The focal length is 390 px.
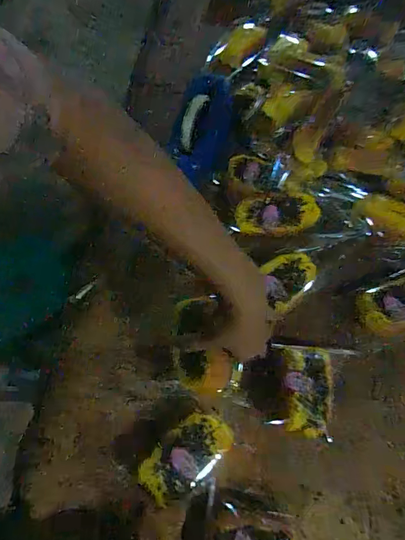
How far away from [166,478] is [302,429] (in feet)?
0.58

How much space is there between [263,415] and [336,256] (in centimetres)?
26.1

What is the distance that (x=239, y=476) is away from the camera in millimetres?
493

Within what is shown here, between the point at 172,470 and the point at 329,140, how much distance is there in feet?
1.70

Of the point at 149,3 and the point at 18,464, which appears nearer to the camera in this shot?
the point at 149,3

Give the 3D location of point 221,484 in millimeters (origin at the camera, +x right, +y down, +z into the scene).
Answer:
(23, 264, 482)

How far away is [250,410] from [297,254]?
0.776ft

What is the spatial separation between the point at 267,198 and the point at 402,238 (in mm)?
213

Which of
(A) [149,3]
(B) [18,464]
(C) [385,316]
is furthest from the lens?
(C) [385,316]

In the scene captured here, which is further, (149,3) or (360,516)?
(360,516)

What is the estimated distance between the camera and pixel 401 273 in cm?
57.9

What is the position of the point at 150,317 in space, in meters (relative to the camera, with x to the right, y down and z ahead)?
(-0.066, 0.060, 0.495)

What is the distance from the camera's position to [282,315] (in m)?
0.55

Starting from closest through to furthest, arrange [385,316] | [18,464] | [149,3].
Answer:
1. [149,3]
2. [18,464]
3. [385,316]

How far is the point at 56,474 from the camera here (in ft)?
1.61

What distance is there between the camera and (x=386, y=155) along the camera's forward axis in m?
0.61

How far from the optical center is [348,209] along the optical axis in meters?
0.61

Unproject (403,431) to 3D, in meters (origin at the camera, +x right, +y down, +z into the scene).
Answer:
(0.267, 0.215, 0.520)

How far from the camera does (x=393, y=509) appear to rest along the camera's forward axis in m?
0.48

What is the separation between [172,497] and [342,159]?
529mm

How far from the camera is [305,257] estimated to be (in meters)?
0.59

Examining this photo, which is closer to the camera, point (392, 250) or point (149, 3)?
point (149, 3)

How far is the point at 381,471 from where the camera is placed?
50.2 centimetres
